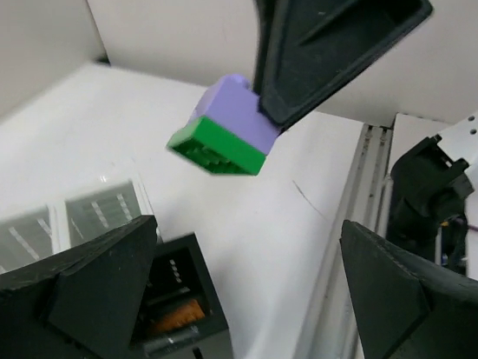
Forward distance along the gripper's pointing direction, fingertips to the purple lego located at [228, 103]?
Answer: 3 cm
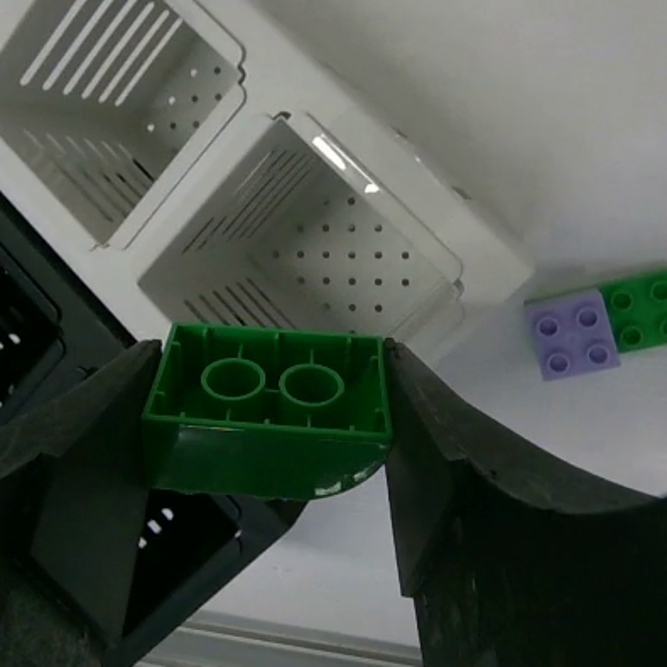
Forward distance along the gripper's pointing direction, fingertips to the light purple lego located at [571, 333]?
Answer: 8 cm
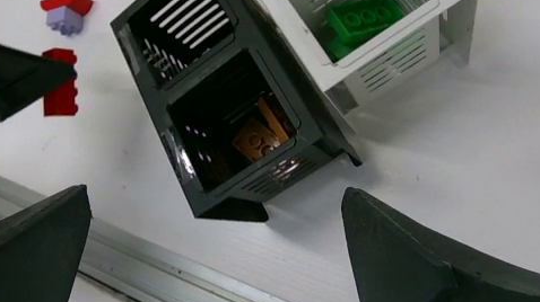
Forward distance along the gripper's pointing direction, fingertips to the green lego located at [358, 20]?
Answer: 22 cm
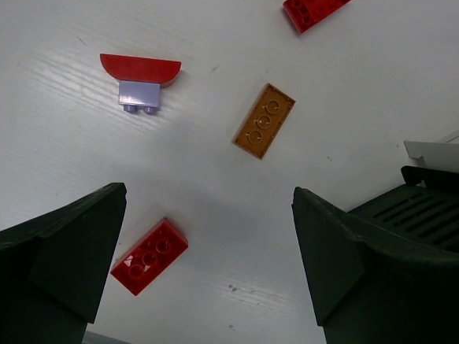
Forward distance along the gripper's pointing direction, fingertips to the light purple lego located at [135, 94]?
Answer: 11 cm
